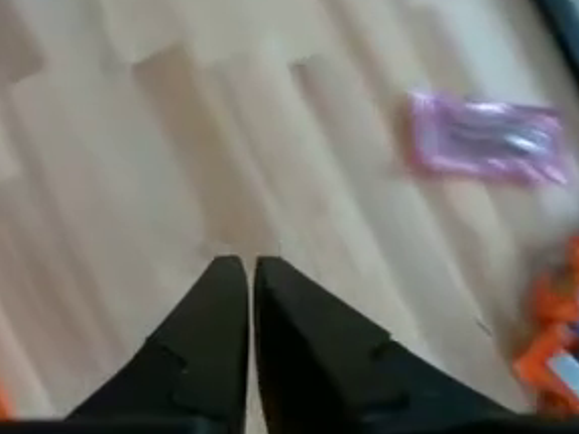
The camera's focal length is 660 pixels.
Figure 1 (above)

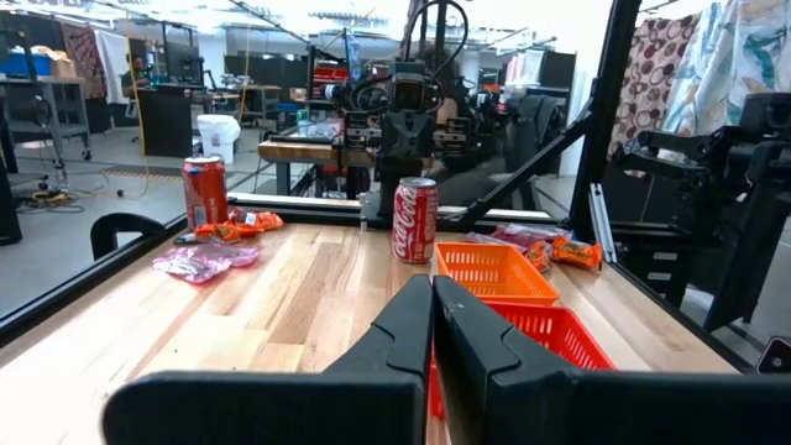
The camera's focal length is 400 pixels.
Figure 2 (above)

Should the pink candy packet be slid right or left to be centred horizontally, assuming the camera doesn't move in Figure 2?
right

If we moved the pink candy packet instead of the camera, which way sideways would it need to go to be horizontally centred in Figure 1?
left

